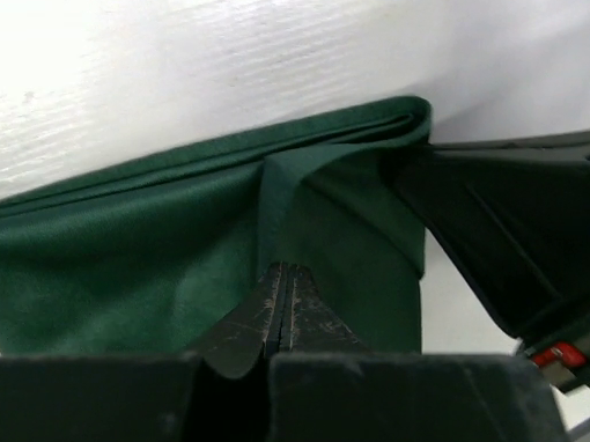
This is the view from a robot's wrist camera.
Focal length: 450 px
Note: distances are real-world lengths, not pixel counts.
- Tell me the distance between the point at (288, 101) and the point at (82, 147).
- 7.3 centimetres
- Which is at less depth: the point at (469, 249) or the point at (292, 325)?
- the point at (292, 325)
- What's the depth to the point at (82, 147)?
- 15.0 centimetres
- Depth reading at the point at (288, 101)?
- 16.7 centimetres
- I need to know: is the point at (388, 31) over 40 centimetres from the camera? (Y/N)
- N
